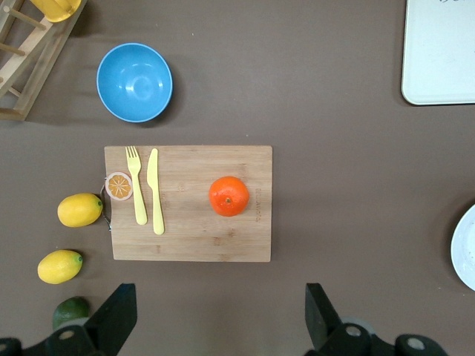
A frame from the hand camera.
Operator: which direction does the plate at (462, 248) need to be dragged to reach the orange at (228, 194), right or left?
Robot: left
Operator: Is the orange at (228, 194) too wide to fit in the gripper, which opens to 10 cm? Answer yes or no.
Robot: no
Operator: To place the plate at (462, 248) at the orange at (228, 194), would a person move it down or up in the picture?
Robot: up
